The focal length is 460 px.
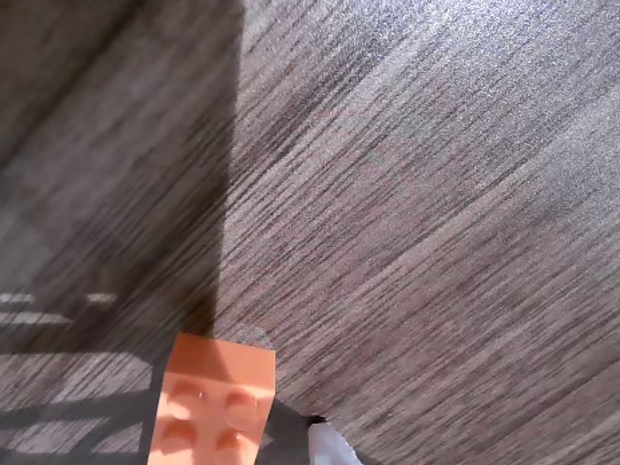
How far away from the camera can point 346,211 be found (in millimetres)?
88

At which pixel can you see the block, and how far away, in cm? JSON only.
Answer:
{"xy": [206, 454], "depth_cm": 8.2}

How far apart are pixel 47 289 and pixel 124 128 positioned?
0.036 m

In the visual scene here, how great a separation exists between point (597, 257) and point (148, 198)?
8.4 centimetres

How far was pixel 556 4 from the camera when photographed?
81 millimetres

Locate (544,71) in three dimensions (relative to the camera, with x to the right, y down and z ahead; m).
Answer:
(0.038, -0.026, 0.084)

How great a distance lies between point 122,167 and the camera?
8.2 cm

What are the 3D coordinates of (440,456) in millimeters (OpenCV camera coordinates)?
(29, 50, 105)

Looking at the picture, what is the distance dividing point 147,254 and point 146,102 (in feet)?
0.091

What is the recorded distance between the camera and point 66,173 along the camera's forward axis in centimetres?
8.1

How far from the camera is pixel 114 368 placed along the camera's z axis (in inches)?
3.66

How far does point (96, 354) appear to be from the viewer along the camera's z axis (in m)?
0.092

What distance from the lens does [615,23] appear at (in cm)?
8.3

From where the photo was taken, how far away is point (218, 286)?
90mm

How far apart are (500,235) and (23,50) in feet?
0.295
